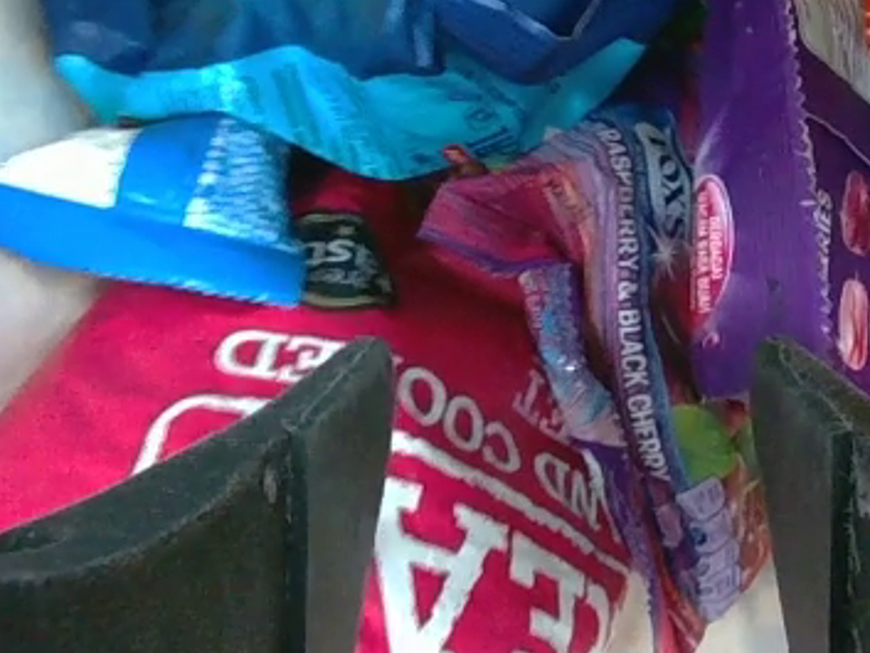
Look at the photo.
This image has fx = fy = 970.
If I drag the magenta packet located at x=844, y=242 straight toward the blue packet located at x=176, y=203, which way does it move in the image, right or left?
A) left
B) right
A)
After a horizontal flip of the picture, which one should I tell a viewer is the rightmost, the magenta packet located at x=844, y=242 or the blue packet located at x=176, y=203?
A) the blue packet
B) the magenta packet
A)
